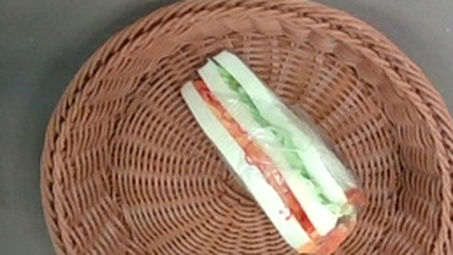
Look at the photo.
Roughly how far is the sandwich at pixel 271,148 from the basket at pixel 120,206 in the actual scene?
Options: 330 mm | 86 mm | 168 mm
Answer: 168 mm
Could a parallel gripper set to 40 mm close around the sandwich at pixel 271,148?
Options: Yes | No
Answer: No
which is nearer, the sandwich at pixel 271,148 or the basket at pixel 120,206
Options: the basket | the sandwich
Answer: the sandwich
